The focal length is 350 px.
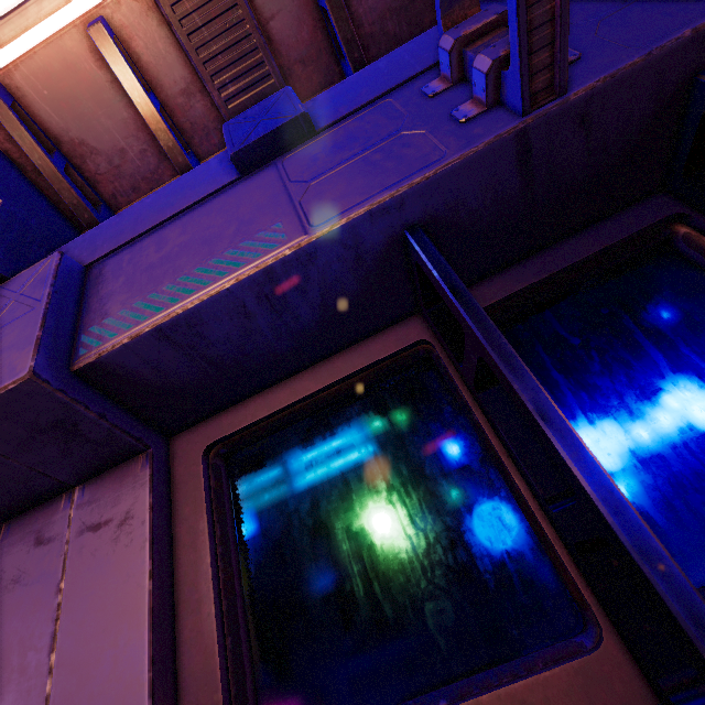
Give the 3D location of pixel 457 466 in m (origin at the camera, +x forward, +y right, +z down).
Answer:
(1.45, 0.43, 0.47)

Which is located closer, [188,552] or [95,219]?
[188,552]

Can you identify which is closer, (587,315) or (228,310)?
(228,310)

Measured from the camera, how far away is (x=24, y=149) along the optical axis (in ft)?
6.37

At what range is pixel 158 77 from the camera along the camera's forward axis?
2.01m

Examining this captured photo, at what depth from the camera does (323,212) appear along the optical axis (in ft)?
4.51

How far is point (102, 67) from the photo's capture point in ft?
6.37

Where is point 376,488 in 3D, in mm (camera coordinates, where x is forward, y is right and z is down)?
(1512, 102, 583)

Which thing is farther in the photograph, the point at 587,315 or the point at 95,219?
the point at 95,219

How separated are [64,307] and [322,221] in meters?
1.21

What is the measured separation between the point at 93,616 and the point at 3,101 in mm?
2520

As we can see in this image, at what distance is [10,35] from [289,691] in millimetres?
3286

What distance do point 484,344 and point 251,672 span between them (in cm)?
148

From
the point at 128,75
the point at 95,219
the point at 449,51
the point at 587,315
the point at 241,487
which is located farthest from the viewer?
the point at 95,219

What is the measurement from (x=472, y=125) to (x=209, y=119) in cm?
166

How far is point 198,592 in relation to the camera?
1374mm

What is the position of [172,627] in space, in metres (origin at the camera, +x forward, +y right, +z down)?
(1.33, -0.68, 1.04)

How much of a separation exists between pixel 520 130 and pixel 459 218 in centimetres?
34

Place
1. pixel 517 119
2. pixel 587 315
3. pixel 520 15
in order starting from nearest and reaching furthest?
pixel 520 15 < pixel 517 119 < pixel 587 315

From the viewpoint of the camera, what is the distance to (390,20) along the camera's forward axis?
6.76 feet

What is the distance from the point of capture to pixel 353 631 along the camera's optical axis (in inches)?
51.1

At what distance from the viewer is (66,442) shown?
59.1 inches

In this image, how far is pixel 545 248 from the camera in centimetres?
159
